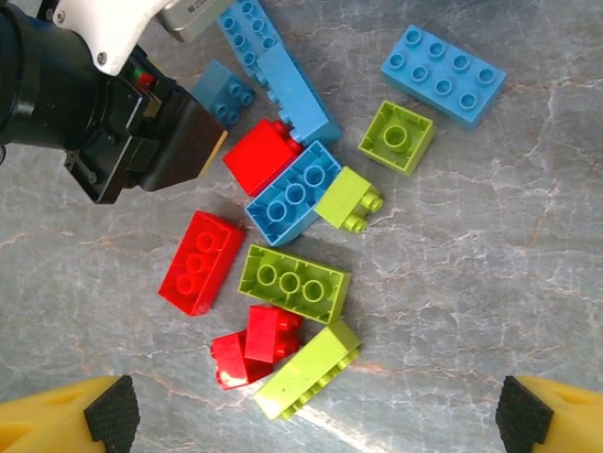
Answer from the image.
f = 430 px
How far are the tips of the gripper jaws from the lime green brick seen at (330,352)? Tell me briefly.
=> Close to 15.0 centimeters.
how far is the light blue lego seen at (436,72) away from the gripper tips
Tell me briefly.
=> About 20.8 centimeters straight-line.
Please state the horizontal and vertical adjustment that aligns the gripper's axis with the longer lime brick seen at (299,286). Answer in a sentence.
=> It's 0.9 centimeters left and 7.0 centimeters down in the gripper's frame.
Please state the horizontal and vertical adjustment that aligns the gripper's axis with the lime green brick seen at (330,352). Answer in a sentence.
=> The alignment correction needed for the lime green brick seen at (330,352) in the end effector's frame is 0.8 centimeters right and 9.2 centimeters down.
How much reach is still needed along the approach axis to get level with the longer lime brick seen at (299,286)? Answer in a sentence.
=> It's 15.1 centimeters.
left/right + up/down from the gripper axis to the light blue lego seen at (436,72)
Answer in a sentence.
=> The in-plane displacement from the gripper axis to the light blue lego seen at (436,72) amounts to 6.9 centimeters right and 4.8 centimeters up.
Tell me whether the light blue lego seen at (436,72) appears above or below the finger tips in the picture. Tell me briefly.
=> In the picture, the light blue lego seen at (436,72) is above the finger tips.
